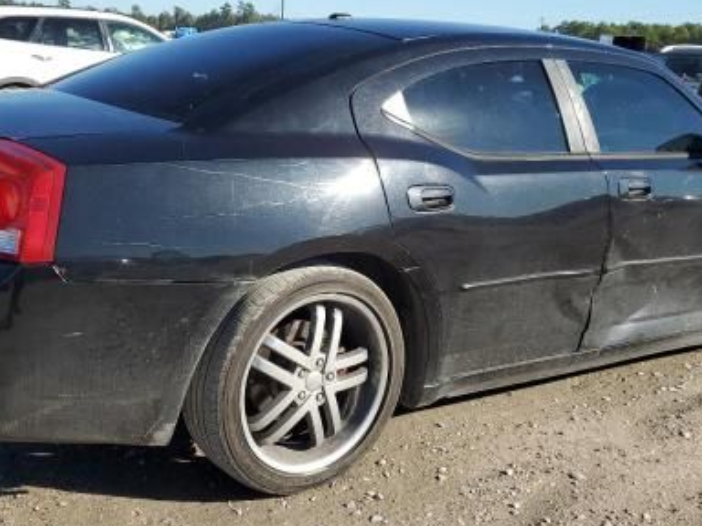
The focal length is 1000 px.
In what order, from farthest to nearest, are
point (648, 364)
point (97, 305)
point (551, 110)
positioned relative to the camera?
point (648, 364) > point (551, 110) > point (97, 305)

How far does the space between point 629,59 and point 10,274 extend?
2.88 m

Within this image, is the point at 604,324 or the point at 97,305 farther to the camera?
the point at 604,324

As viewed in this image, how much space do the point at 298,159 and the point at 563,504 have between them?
4.84 feet

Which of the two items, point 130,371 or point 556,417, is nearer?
point 130,371

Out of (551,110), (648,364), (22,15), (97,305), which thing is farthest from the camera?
(22,15)

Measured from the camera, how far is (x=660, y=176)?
4.26 m

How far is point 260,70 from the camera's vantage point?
3.54m

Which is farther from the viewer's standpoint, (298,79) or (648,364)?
(648,364)

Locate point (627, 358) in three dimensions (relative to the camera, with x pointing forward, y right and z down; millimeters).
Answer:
(4367, 1209, 419)

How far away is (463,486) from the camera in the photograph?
351 centimetres

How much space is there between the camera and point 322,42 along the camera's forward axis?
3.77 meters

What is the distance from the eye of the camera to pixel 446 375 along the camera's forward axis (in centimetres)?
370

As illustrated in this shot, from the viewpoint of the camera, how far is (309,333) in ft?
11.0

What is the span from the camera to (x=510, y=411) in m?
4.21

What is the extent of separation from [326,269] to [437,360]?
2.08 ft

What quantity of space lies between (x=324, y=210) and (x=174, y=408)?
776 mm

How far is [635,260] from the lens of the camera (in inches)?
163

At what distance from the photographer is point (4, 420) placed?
288 centimetres

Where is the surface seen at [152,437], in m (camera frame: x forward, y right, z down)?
(3.11, -0.61, 0.54)

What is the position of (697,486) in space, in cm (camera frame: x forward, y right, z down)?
(361, 125, 81)

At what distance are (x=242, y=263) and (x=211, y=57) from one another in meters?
1.09

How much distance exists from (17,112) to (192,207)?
0.78 m
